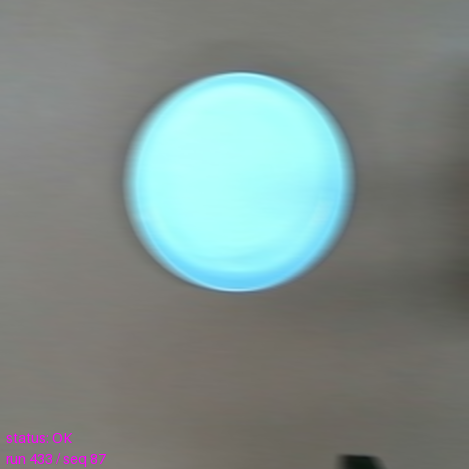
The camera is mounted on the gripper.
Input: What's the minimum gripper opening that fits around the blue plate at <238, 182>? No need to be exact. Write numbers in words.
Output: nineteen centimetres
